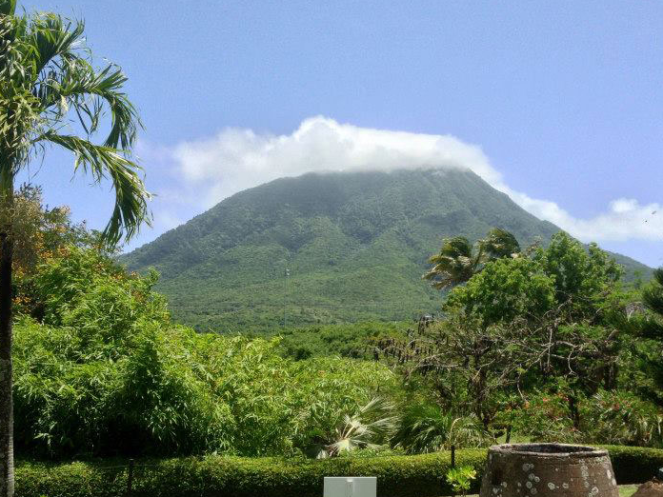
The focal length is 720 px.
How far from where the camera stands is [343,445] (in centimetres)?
1238

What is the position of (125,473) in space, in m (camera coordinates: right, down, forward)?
(-2.92, 3.20, 10.28)

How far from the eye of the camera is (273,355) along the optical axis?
13.9m

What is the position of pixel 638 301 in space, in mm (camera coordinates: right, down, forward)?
(7183, 1235, 16355)

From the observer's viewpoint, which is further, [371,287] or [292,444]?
[371,287]

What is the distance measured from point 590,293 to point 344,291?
40484 mm

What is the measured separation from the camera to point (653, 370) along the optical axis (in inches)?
370

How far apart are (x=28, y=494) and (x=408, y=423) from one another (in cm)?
652

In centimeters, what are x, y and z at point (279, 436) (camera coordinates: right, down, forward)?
(-88, 322, 1224)

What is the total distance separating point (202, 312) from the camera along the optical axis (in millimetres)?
53780

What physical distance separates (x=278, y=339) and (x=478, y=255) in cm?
1793

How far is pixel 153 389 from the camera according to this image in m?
10.6

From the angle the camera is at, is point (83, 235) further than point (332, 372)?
Yes

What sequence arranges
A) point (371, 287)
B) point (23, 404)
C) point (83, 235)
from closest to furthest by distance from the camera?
1. point (23, 404)
2. point (83, 235)
3. point (371, 287)

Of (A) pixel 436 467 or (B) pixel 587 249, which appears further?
(B) pixel 587 249

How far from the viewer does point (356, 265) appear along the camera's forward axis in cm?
7384

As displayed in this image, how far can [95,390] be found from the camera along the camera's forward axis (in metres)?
10.8

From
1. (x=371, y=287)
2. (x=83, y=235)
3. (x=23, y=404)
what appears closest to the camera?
(x=23, y=404)

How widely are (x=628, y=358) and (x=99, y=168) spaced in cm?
1151

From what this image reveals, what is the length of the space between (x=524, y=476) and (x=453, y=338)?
469 inches

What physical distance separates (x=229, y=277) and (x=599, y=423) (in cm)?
5906

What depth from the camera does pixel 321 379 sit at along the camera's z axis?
13605mm

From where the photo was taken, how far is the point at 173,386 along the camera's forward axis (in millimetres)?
10728
